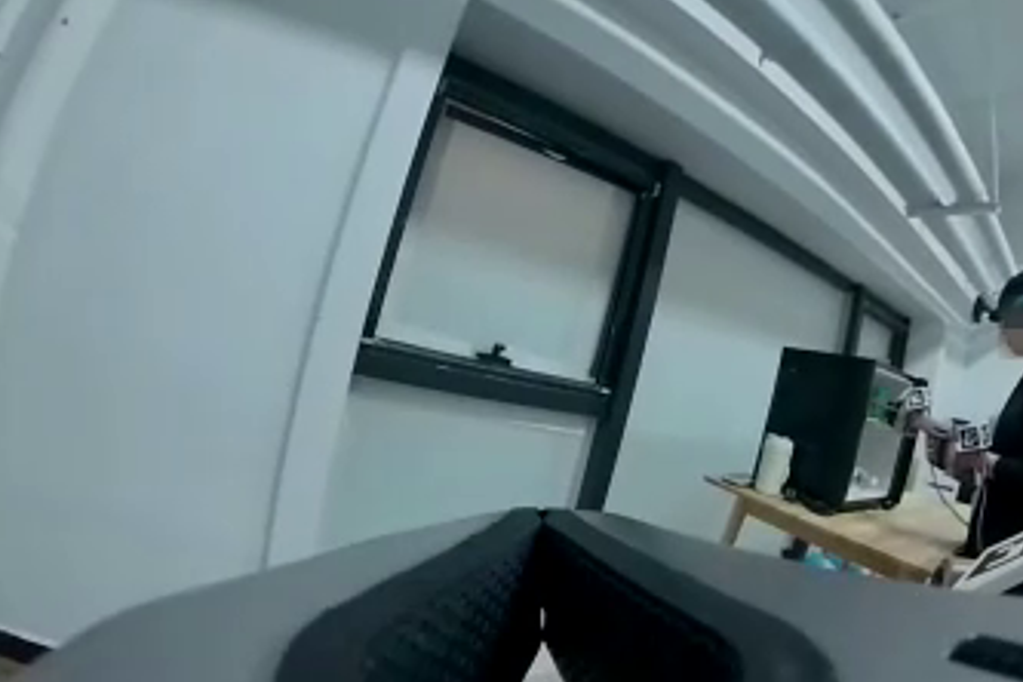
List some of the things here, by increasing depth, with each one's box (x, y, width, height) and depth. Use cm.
black computer case: [762, 347, 153, 166], 129.1 cm
white cup: [753, 433, 40, 62], 131.1 cm
black framed window: [356, 58, 553, 452], 144.4 cm
black framed window: [605, 181, 252, 357], 190.8 cm

